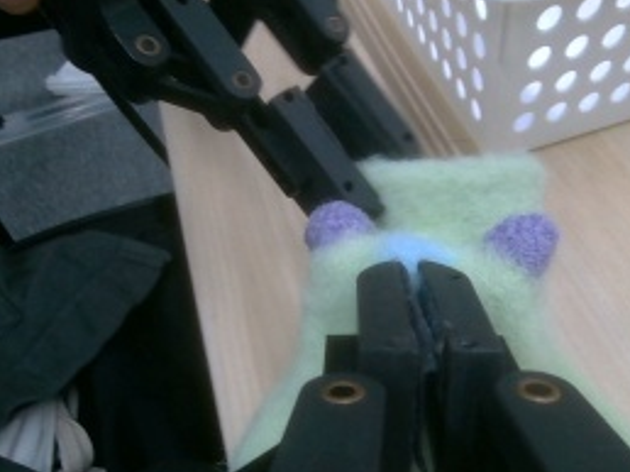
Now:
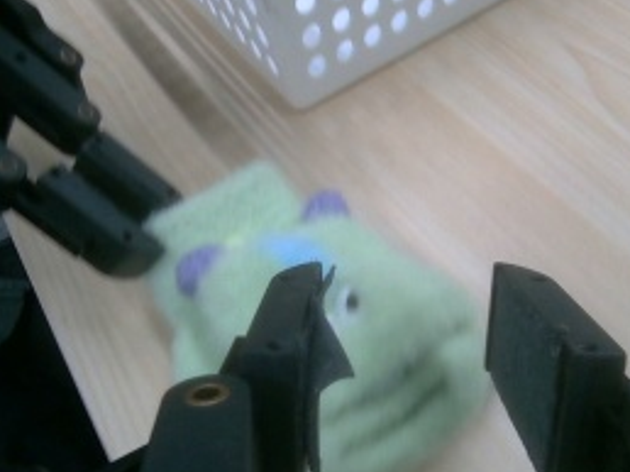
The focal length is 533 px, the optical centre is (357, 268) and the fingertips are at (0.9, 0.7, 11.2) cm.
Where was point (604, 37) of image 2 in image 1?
out of view
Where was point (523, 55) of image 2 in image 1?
out of view
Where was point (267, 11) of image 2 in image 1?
[498, 58]
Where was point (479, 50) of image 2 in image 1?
out of view
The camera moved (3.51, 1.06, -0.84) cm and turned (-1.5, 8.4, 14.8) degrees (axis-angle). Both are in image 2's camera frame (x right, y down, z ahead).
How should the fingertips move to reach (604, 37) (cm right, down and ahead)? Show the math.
Match in image 1: out of view, so can't triangulate
Estimated depth ≈ 25.1 cm
Right of the camera = (x - centre x) * depth / focal length = (604 - 357) * 25.1 / 533 = 11.6 cm
Down from the camera = (y - centre y) * depth / focal length = (37 - 268) * 25.1 / 533 = -10.9 cm
From the fingertips = (right, down, depth) - fingertips = (11.6, -10.9, 25.1) - (0.9, 0.7, 11.2) = (10.7, -11.6, 13.9) cm
Would closing now pinch that exact spot? no
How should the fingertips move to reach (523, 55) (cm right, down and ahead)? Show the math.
Match in image 1: out of view, so can't triangulate
Estimated depth ≈ 25.1 cm
Right of the camera = (x - centre x) * depth / focal length = (523 - 357) * 25.1 / 533 = 7.8 cm
Down from the camera = (y - centre y) * depth / focal length = (55 - 268) * 25.1 / 533 = -10.0 cm
From the fingertips = (right, down, depth) - fingertips = (7.8, -10.0, 25.1) - (0.9, 0.7, 11.2) = (6.9, -10.7, 13.9) cm
Would closing now pinch that exact spot? no
